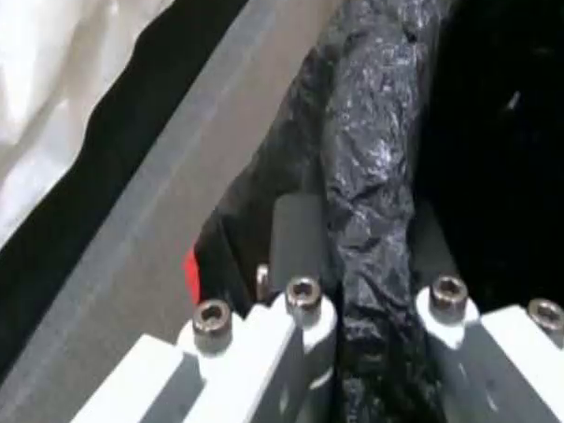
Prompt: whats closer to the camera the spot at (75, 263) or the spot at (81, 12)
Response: spot at (81, 12)

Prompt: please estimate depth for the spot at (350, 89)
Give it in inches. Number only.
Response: 4.2

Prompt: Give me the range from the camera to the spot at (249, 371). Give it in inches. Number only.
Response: 3.1

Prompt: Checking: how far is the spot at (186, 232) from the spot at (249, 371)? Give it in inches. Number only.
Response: 16.1

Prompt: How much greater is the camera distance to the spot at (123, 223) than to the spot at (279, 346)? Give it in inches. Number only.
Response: 13.1

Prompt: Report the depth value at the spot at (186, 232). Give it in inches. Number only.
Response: 18.8

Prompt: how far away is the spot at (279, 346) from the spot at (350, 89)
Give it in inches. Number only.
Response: 1.9

